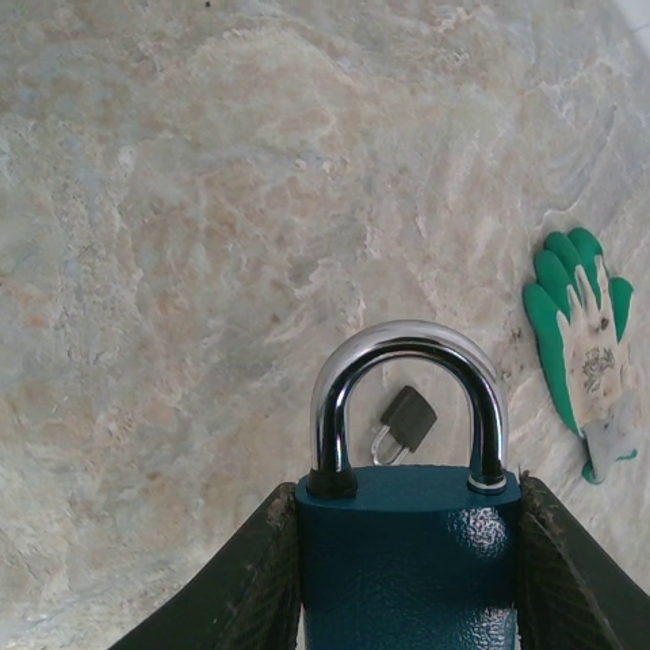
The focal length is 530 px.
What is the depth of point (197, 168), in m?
0.249
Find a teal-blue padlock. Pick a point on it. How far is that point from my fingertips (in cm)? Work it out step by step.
Where the fingertips would meet: pixel (405, 510), depth ≈ 9.6 cm
Teal-blue padlock: pixel (409, 547), depth ≈ 8.3 cm
Ahead = object depth − fingertip depth = 8.3 − 9.6 = -1.3 cm
Right of the fingertips ≈ 0.0 cm
Down from the fingertips ≈ 0.2 cm
Distance = √(ahead² + right² + down²) = √((-1.3)² + 0.0² + 0.2²) = 1.3 cm
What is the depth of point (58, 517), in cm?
21.8
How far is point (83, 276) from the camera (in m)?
0.221
